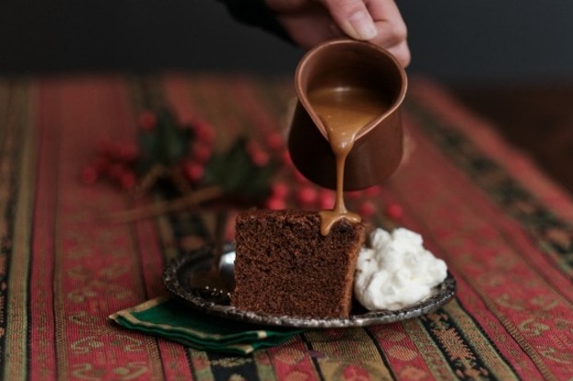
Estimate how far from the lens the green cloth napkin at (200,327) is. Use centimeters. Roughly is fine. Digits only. 85
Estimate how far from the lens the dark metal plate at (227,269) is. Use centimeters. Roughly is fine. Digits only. 91
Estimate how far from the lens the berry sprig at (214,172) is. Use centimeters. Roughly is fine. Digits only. 113
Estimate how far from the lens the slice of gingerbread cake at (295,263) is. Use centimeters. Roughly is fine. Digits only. 85
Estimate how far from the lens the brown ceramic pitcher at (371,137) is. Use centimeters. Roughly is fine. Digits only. 87
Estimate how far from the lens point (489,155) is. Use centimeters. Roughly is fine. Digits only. 130
